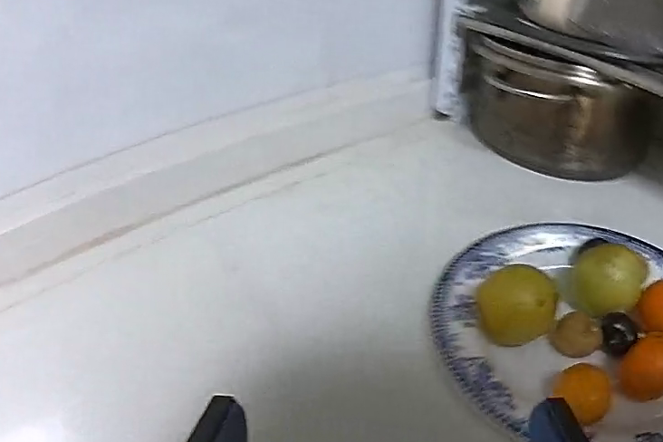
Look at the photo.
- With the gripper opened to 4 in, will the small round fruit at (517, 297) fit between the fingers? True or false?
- true
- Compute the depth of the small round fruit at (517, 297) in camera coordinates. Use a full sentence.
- Measured from the camera, the small round fruit at (517, 297) is 0.303 m away.
